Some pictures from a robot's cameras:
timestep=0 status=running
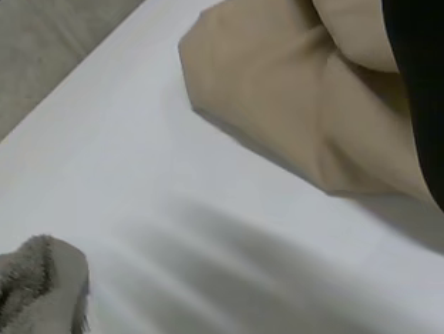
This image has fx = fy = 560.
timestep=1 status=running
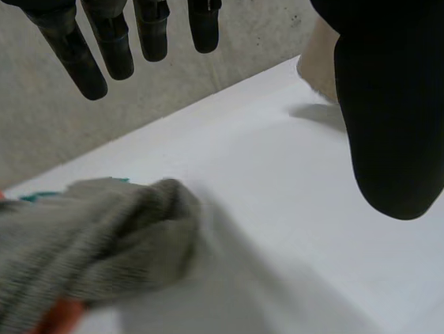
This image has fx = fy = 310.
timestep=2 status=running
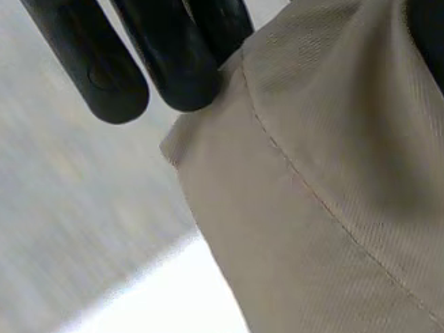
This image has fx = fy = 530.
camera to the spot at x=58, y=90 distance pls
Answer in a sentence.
The depth is 0.555 m.

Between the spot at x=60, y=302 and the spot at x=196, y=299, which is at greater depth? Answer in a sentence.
The spot at x=60, y=302 is farther.

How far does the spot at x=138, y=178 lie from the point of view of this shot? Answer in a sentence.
I'd estimate 0.590 m.

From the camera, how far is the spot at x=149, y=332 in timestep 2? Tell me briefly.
0.475 m.

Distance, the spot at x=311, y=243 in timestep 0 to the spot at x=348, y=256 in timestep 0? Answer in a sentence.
I'd say 0.020 m.

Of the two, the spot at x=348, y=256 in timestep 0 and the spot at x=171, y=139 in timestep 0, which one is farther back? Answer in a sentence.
The spot at x=171, y=139 in timestep 0 is more distant.

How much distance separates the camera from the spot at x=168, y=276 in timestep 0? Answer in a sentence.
The camera is 0.283 m from the spot at x=168, y=276 in timestep 0.

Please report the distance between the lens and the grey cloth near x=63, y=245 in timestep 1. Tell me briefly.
0.186 m.

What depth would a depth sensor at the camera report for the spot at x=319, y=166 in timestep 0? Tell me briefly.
Depth: 0.271 m.

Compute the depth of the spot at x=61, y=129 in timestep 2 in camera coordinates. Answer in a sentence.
I'd estimate 0.565 m.

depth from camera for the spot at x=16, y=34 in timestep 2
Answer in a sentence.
That's 0.537 m.

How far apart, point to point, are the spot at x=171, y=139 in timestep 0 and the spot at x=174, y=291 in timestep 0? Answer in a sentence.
It's about 0.143 m.

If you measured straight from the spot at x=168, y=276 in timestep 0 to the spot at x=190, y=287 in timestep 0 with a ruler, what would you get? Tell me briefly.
Close to 0.019 m.

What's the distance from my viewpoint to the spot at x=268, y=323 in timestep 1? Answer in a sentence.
It's roughly 0.150 m from the lens.

